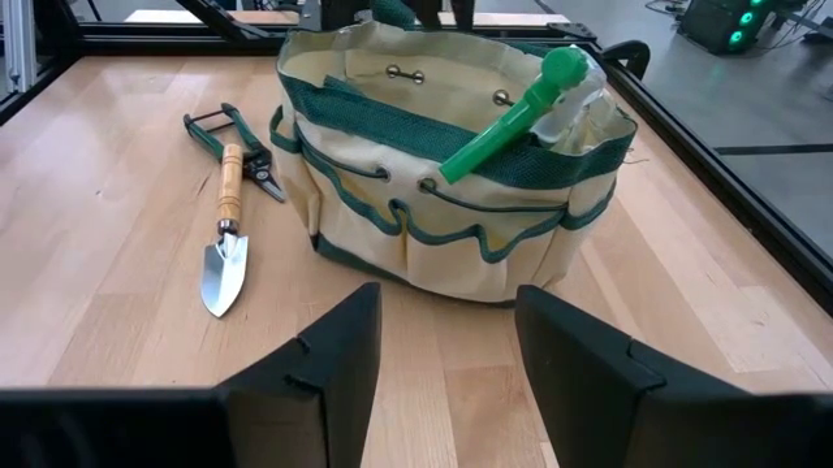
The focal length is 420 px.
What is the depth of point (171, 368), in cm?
25.3
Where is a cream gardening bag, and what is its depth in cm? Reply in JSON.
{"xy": [473, 238], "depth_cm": 22.8}
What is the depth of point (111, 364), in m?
0.253
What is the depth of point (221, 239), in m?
0.323
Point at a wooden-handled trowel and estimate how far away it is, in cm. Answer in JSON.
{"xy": [224, 268], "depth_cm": 30.4}
